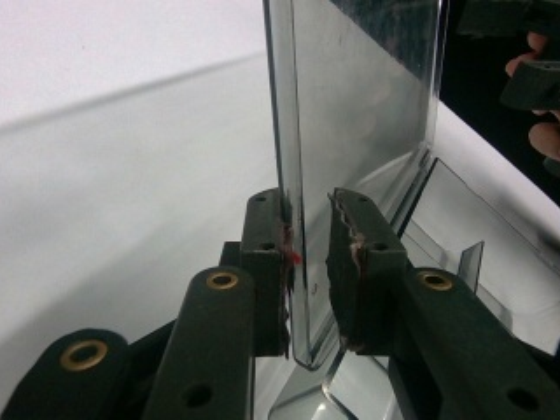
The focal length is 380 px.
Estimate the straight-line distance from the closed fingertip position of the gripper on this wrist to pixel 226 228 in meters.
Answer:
0.072

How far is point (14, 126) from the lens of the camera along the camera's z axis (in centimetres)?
15.3

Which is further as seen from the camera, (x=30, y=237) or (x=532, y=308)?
(x=532, y=308)

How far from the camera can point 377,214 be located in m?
0.091

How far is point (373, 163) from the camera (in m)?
0.168

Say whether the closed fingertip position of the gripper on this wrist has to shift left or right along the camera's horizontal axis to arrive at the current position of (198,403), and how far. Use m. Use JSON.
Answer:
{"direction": "left", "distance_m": 0.018}

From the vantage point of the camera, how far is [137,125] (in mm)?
188

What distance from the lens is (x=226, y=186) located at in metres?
0.194

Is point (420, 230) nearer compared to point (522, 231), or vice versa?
point (420, 230)

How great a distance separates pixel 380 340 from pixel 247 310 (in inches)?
1.29

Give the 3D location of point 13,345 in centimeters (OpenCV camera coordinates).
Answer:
(-8.0, 4.1, 11.1)

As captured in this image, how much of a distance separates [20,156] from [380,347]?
14.9cm

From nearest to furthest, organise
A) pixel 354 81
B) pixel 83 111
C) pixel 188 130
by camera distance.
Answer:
pixel 354 81 < pixel 83 111 < pixel 188 130

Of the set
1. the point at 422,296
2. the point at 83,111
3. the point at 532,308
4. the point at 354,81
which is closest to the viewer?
the point at 422,296

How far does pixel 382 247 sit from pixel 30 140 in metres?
0.149

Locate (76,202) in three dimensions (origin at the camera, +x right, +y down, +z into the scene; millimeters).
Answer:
(-80, -3, 148)

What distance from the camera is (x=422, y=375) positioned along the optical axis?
0.063 m

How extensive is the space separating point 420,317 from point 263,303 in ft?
0.103

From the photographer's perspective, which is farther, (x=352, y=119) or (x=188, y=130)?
(x=188, y=130)

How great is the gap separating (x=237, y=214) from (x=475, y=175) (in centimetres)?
28.4

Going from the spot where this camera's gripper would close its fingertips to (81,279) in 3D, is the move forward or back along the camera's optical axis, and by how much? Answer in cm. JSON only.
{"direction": "forward", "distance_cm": 1.8}

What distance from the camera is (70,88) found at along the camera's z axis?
7.07 inches

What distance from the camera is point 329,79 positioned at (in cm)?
10.1

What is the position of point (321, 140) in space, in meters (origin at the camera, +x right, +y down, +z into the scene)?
(0.011, -0.018, 0.102)

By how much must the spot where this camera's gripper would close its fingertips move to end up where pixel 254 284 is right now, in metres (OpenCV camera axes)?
(-0.012, 0.006, -0.043)

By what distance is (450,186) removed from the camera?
0.784 feet

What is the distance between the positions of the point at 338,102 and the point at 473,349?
7.7 cm
